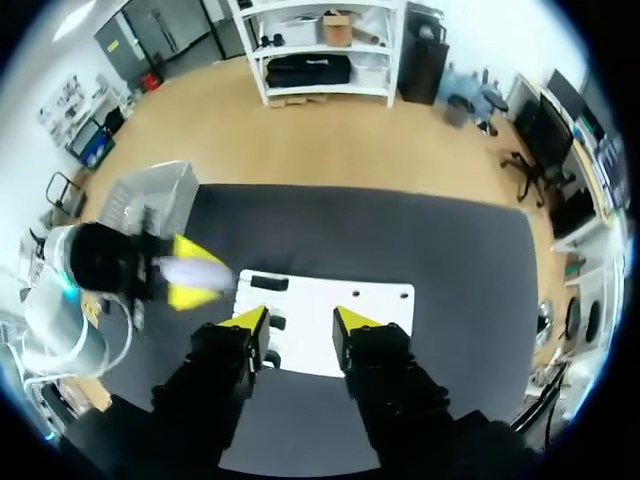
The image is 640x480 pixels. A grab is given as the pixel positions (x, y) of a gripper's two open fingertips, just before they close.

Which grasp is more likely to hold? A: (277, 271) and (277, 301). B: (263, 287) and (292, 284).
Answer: A

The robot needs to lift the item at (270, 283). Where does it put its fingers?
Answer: [[269, 296], [272, 272]]

